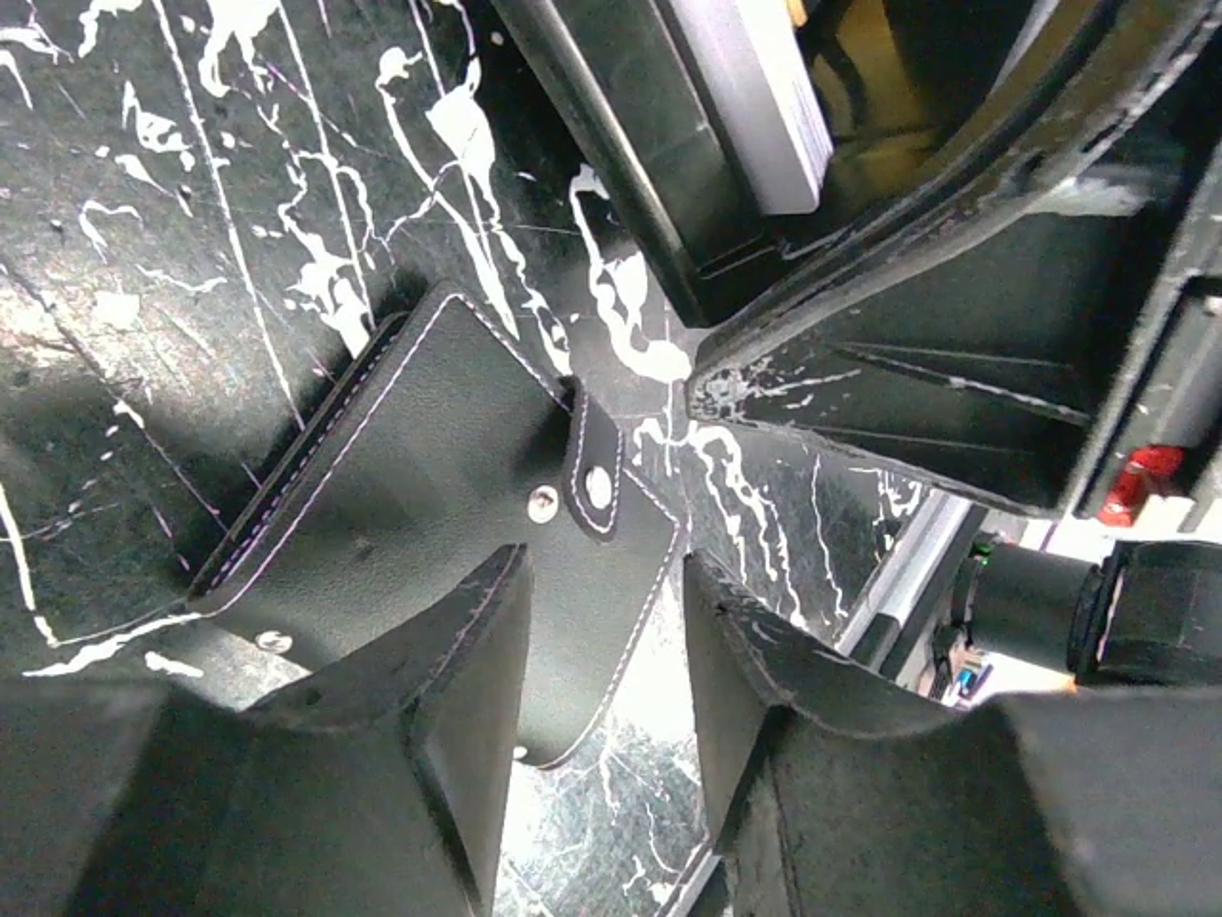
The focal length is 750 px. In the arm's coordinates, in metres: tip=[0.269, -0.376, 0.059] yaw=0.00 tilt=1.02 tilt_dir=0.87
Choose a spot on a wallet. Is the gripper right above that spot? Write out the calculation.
Wallet: at (443, 453)
Spot straight below the gripper: (506, 534)
Error right in the picture ~ -0.016 m
Error up in the picture ~ 0.020 m
Picture right, in the arm's axes = (cos(yaw), sin(yaw)) = (cos(0.00), sin(0.00)) = (1.000, 0.000)
Picture up, in the arm's axes = (-sin(yaw), cos(yaw)) = (0.000, 1.000)
Move = error right * picture right + error up * picture up = -0.016 * (1.000, 0.000) + 0.020 * (0.000, 1.000) = (-0.016, 0.020) m
Goal = tip + move = (0.269, -0.376) + (-0.016, 0.020) = (0.253, -0.356) m
Length of the move = sqrt((-0.016)**2 + 0.020**2) = 0.026 m
Lined up (within 0.02 m)? 0.026 >= 0.02, so no
